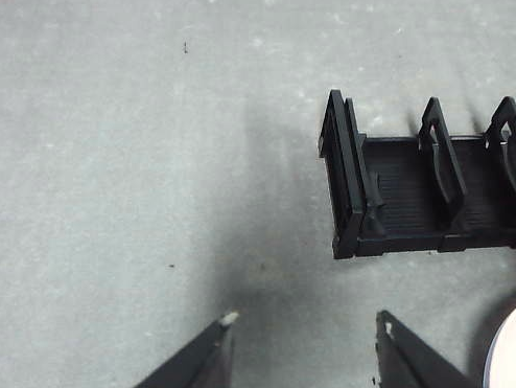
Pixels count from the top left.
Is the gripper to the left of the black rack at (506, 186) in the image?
Yes.
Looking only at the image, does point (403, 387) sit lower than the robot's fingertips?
Yes.
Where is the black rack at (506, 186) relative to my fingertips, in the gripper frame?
Right by 18.0 cm / down by 5.7 cm / forward by 31.0 cm.
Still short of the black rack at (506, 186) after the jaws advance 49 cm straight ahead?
No.
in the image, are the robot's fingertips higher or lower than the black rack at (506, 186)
Lower.
